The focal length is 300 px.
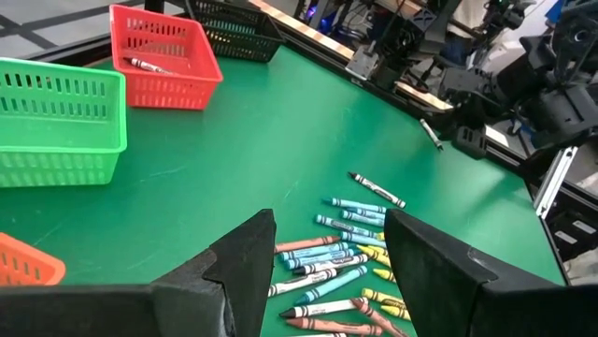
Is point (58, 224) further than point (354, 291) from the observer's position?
No

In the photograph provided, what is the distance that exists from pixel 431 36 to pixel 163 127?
0.48 meters

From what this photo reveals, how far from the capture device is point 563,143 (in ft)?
1.36

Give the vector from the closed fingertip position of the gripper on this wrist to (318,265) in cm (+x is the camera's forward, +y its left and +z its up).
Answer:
(19.3, -0.6, -7.5)

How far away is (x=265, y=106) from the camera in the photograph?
46.4 centimetres

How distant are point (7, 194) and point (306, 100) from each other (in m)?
0.40

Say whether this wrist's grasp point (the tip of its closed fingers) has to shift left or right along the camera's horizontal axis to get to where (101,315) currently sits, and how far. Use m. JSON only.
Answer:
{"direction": "left", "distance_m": 0.034}

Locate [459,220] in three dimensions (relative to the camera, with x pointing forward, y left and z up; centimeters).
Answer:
(45.6, -23.8, -7.4)

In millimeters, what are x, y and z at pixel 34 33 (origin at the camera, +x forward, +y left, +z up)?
(1458, 1301, 670)

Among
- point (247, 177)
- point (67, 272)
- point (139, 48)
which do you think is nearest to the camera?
point (67, 272)

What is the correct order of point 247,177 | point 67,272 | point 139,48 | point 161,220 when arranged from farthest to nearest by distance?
point 139,48, point 247,177, point 161,220, point 67,272

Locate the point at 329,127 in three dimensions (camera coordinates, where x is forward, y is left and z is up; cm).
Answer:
(49.2, -4.5, 7.1)

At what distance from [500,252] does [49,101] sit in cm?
58.6

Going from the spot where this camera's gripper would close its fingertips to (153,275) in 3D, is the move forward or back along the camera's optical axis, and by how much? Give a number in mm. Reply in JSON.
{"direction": "forward", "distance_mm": 132}

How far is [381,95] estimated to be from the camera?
25.26 inches

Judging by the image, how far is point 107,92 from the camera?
0.30 metres

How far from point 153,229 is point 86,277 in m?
0.06

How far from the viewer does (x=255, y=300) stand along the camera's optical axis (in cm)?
8.0

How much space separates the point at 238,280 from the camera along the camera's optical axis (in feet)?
0.22

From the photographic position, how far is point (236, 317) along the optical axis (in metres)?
0.07

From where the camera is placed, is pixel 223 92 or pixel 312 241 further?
pixel 223 92

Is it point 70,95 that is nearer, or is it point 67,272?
point 67,272

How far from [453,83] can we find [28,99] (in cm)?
53.5

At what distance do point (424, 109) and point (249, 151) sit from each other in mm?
432

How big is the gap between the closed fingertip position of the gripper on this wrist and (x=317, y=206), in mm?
255

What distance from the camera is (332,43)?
73.2 centimetres

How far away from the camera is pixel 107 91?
30.1 centimetres
